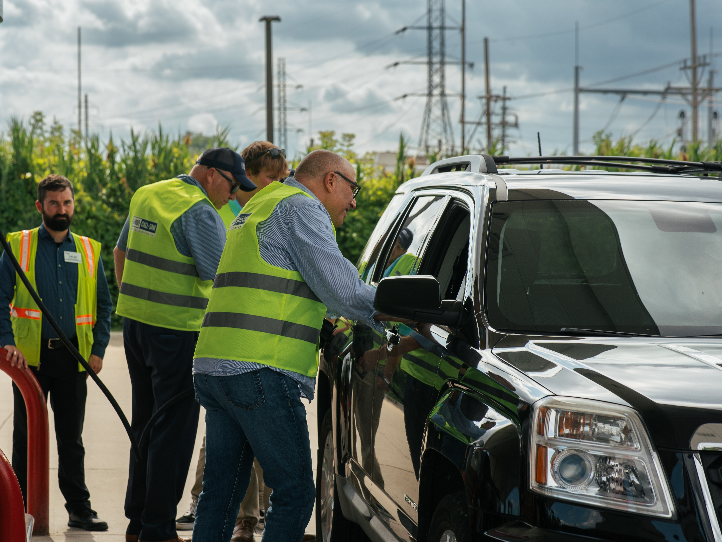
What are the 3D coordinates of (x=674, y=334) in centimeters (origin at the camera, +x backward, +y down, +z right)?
(-304, 22, 111)

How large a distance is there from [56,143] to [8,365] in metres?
10.5

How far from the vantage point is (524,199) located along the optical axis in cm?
351

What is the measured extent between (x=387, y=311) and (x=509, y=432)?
0.84m

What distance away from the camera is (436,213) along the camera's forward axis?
3897 millimetres

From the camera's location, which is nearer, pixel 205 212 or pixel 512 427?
pixel 512 427

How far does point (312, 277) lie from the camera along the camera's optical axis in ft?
11.3

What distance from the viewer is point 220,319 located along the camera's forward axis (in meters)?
3.52

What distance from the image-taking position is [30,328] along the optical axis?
17.7ft

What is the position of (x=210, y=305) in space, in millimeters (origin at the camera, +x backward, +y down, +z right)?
(-3626, 146, -641)

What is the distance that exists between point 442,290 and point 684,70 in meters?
48.6

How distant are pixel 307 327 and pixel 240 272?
14.1 inches

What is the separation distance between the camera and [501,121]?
7600 cm

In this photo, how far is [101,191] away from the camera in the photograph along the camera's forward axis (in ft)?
46.3

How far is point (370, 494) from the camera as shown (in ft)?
12.5

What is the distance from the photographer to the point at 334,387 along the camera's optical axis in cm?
460

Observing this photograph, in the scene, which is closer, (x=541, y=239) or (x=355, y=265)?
(x=541, y=239)

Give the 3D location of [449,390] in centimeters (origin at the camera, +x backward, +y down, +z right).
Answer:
(-293, 41, 30)

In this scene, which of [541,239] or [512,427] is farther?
[541,239]

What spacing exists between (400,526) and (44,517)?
270 cm

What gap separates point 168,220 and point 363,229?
969cm

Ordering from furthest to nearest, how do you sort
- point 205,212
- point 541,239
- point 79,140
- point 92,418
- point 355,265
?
point 79,140 > point 355,265 > point 92,418 > point 205,212 > point 541,239

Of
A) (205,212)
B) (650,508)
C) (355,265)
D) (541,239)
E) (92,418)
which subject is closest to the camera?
(650,508)
